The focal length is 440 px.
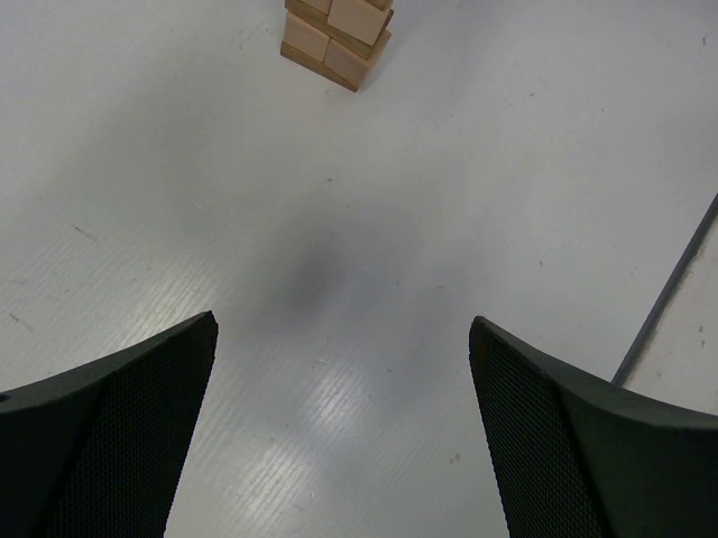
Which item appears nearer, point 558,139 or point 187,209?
point 187,209

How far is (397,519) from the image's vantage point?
1.022 feet

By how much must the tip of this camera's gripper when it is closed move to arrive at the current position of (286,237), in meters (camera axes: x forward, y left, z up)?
(0.153, 0.043, 0.042)

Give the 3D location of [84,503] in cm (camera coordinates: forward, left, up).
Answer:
(8.0, 5.0, -4.3)

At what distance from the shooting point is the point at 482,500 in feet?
1.074

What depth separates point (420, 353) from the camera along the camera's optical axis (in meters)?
0.321

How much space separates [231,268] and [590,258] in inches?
11.19

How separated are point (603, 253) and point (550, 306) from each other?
6.8 centimetres

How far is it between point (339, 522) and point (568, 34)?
1.391ft

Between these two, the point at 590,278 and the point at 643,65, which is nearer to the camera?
the point at 590,278

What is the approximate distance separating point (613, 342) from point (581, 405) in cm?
33.5

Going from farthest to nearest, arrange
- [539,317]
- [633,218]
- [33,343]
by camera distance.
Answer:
1. [633,218]
2. [539,317]
3. [33,343]

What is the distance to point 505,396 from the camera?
4.40 inches

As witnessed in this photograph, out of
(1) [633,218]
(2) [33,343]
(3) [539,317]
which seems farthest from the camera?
(1) [633,218]

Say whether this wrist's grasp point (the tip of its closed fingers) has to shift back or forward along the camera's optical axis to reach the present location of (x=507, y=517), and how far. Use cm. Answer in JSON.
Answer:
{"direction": "back", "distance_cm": 3.8}

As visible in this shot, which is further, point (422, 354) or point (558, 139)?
point (558, 139)

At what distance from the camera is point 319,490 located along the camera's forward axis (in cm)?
30.0

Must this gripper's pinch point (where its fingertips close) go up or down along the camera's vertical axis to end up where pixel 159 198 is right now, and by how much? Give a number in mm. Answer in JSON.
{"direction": "up", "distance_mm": 65}

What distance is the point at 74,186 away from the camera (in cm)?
27.3

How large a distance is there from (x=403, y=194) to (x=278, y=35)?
0.143 m

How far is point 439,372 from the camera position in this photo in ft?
1.062

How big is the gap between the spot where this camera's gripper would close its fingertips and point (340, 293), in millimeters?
160

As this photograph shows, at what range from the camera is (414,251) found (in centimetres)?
32.4

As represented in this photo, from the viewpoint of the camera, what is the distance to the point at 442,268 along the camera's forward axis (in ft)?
1.077

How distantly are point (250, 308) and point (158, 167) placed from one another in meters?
0.110

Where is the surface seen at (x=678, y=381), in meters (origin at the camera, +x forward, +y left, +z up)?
(0.368, -0.272, -0.093)

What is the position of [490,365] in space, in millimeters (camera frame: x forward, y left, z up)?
(125, -38, -27)
